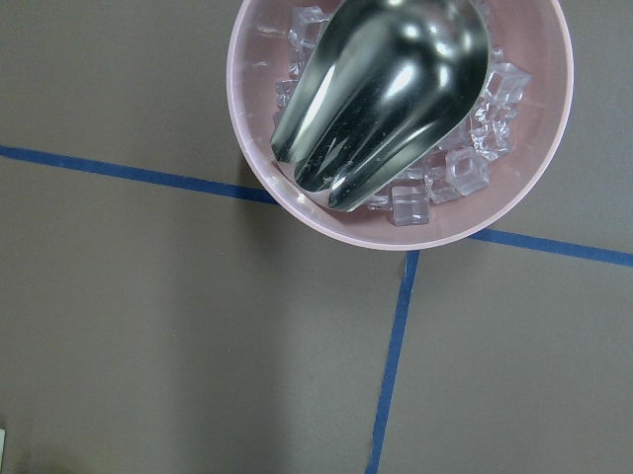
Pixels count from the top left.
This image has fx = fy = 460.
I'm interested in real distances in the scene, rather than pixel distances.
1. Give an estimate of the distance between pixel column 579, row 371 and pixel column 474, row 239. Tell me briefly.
approx 0.139 m
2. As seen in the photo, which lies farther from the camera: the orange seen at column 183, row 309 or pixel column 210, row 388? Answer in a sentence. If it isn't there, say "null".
null
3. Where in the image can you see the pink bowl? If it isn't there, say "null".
column 535, row 148
